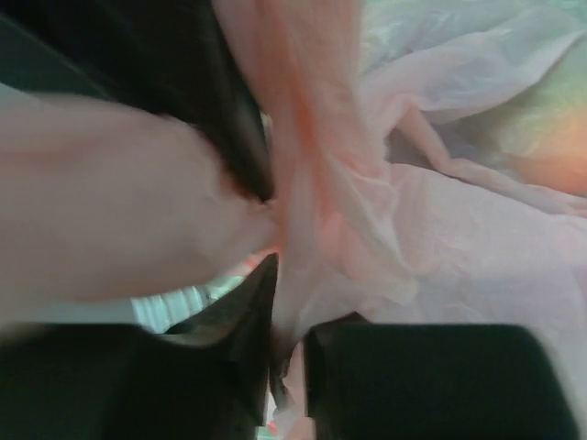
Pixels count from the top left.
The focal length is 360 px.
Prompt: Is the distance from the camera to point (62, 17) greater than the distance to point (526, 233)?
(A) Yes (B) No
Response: (B)

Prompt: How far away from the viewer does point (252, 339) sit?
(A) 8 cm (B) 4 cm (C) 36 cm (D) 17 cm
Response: (A)

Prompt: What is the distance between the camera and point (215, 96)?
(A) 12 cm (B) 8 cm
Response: (B)

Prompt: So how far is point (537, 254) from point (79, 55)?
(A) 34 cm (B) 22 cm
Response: (B)

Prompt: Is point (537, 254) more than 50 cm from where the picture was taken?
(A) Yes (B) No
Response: (B)

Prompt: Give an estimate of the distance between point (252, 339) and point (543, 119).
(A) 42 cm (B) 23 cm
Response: (B)

